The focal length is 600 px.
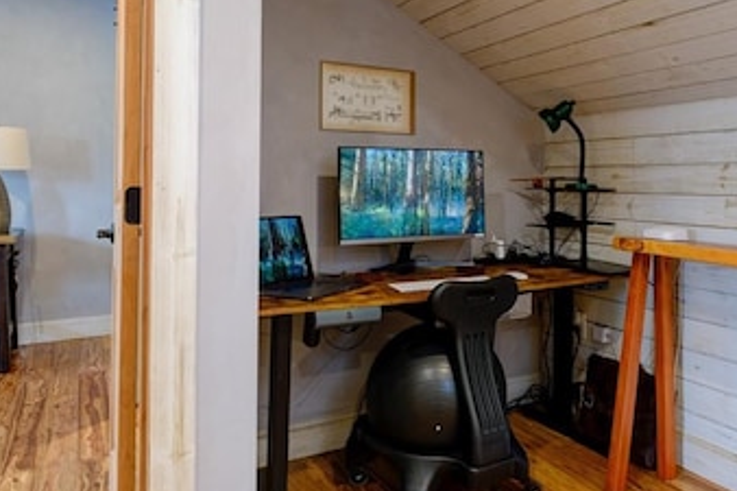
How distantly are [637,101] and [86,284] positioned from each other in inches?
145

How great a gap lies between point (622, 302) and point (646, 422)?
0.53 m

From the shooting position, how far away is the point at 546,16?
2159 millimetres

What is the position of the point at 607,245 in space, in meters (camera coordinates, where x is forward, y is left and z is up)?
(2.78, -1.17, 0.00)

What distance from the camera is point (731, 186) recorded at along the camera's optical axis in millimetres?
2099

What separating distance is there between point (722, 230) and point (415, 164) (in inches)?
50.1

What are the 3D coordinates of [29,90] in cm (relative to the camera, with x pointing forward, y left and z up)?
(410, 211, 102)

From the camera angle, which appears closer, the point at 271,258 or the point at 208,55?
the point at 208,55

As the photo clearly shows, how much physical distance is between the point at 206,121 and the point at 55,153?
3.17 m

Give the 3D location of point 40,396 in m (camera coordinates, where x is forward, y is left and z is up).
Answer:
(3.47, 1.61, -0.72)

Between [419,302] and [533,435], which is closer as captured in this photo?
[419,302]

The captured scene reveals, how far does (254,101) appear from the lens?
5.03ft

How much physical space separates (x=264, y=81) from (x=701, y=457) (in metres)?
2.32

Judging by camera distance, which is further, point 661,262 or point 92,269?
point 92,269

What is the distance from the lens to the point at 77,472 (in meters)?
2.65

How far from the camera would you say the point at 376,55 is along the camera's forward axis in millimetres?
2662

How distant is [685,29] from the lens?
5.97ft

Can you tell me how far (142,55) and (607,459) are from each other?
90.0 inches

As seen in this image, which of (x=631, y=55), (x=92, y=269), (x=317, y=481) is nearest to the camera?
(x=631, y=55)

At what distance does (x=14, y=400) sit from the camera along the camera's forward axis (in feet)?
11.2

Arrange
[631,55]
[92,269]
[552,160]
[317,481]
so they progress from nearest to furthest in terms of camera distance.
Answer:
[631,55], [317,481], [552,160], [92,269]

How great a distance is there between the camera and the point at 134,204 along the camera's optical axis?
1.53 metres

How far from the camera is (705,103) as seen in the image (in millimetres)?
2149
